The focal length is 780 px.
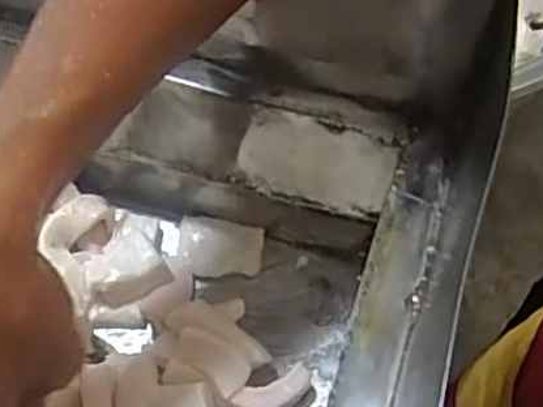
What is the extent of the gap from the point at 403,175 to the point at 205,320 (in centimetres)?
12.9

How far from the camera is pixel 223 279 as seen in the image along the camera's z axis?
44.4 cm

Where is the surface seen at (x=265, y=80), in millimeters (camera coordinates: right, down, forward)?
(-3, -69, 435)

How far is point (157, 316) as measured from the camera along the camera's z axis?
0.424 m

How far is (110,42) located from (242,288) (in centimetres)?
19.1

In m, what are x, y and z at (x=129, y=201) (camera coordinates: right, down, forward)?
(-0.087, -0.001, 0.478)

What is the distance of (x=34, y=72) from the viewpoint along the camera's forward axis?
0.301m

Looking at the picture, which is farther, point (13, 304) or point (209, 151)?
point (209, 151)

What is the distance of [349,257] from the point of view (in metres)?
0.446

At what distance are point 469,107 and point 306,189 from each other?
0.310ft

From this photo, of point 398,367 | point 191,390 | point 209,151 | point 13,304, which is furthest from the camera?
point 209,151

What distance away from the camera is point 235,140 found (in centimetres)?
42.6

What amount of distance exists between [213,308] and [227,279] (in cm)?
2.8

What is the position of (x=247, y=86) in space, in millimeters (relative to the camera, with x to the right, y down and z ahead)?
(-13, -65, 433)

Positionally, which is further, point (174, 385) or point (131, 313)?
point (131, 313)

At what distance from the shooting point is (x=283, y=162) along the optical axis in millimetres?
421

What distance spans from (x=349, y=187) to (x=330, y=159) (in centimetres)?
1.8

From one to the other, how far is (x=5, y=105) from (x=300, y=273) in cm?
20.6

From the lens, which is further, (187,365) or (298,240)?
(298,240)

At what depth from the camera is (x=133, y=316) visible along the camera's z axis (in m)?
0.432

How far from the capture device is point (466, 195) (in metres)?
0.384

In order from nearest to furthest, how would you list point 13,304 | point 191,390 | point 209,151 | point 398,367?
point 13,304 → point 398,367 → point 191,390 → point 209,151

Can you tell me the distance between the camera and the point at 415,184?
1.280 ft
